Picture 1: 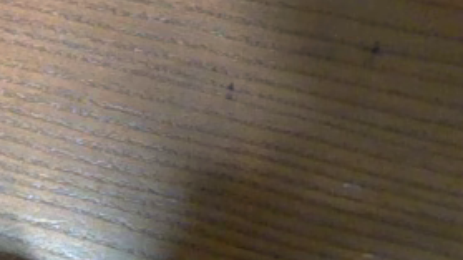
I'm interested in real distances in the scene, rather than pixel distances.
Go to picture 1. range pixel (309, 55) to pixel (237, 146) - 30 millimetres
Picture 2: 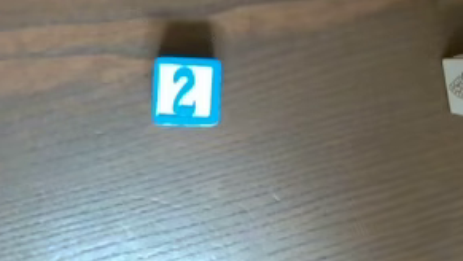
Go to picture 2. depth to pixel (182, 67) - 228 millimetres
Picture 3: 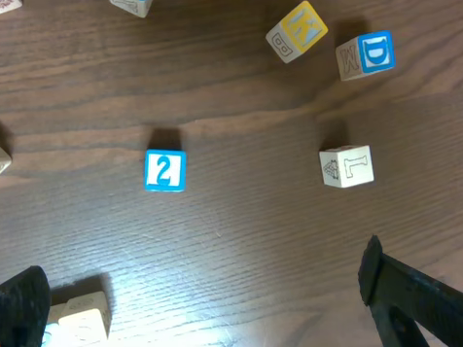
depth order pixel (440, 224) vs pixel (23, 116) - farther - pixel (440, 224)
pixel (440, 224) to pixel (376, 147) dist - 106 millimetres
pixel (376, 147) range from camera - 308 millimetres
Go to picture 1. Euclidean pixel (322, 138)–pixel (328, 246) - 27 millimetres
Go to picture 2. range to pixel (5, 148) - 253 millimetres
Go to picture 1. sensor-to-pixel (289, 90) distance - 142 millimetres
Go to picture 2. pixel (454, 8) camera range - 273 millimetres
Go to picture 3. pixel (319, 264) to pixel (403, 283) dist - 235 millimetres
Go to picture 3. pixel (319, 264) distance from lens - 303 millimetres
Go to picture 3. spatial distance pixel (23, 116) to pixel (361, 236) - 312 millimetres
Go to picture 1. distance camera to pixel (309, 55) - 143 millimetres
